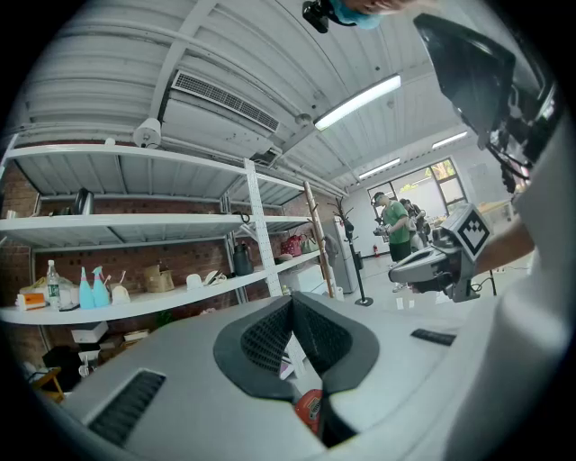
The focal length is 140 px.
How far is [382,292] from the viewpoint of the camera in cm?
198.4

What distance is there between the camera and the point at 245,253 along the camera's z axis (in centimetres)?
91.9

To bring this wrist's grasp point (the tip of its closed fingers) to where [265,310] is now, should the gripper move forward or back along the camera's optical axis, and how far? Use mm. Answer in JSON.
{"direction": "back", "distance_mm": 40}

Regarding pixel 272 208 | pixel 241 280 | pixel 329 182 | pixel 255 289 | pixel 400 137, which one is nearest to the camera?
pixel 241 280

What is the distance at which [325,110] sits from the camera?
5.169ft

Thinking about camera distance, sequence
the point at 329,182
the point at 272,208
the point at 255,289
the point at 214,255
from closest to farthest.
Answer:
the point at 214,255
the point at 255,289
the point at 272,208
the point at 329,182

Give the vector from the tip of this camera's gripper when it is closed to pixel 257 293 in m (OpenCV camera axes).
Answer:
(-0.423, 0.753, 1.446)

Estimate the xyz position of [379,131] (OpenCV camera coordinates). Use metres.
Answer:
(1.817, -2.009, 2.175)

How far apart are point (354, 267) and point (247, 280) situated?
2.490m

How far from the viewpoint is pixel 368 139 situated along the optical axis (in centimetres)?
239.3

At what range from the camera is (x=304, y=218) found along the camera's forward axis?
1.546 metres

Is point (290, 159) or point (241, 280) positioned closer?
point (241, 280)

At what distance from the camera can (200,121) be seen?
3.327 ft

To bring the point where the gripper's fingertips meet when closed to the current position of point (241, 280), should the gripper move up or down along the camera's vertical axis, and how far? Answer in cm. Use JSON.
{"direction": "down", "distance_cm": 27.4}

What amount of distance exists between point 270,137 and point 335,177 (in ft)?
7.467

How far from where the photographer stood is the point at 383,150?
2.730m

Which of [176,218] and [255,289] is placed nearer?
[176,218]

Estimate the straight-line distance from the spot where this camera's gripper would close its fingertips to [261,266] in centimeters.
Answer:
130.0

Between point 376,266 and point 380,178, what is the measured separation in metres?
3.295

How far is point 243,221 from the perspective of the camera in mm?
923

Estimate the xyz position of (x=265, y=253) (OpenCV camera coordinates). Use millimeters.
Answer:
(-194, 188, 1010)

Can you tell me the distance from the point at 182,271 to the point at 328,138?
9.713 ft

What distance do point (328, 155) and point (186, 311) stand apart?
3.510 meters

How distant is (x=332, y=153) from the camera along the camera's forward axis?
2.767 metres

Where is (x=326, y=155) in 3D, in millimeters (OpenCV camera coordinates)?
(779, -1651, 2794)

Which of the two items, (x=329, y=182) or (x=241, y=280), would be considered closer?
(x=241, y=280)

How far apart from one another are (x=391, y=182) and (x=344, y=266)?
4.316 m
